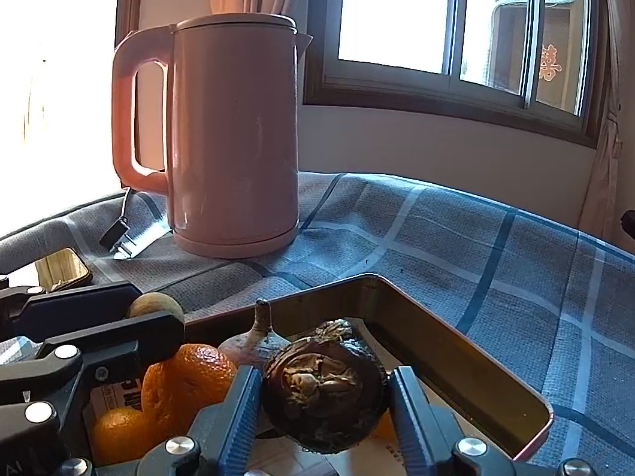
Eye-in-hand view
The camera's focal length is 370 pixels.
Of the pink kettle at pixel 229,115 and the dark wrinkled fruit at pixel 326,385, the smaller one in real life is the dark wrinkled fruit.
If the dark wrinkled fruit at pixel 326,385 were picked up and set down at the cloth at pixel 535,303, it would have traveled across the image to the right.
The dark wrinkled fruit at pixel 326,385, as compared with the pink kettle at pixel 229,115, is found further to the right in the image.
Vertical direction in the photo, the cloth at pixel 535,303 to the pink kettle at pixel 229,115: up.
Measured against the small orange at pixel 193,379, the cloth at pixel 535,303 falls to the right in the image.
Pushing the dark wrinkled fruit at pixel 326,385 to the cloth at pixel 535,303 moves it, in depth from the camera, farther
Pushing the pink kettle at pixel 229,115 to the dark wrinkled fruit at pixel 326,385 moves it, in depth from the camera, closer
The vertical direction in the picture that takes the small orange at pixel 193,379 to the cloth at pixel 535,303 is up.
